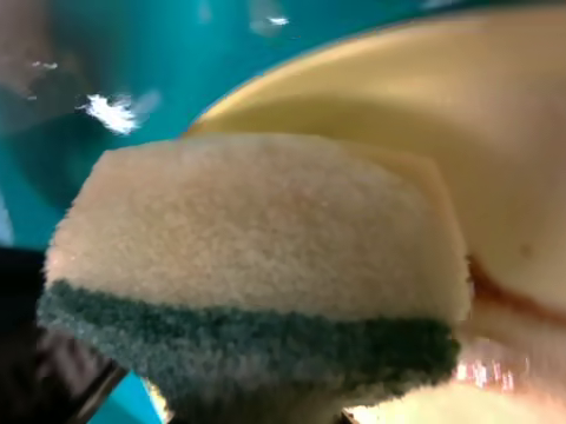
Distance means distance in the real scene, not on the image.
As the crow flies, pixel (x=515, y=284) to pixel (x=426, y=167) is 2.9 cm.
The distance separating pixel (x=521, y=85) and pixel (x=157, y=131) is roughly 8.7 cm.
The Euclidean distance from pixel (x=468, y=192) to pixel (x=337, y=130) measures 2.7 cm.
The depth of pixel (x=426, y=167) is 7.3 cm.
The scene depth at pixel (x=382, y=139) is 7.5 cm.
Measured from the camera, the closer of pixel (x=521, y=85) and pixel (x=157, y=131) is pixel (x=521, y=85).
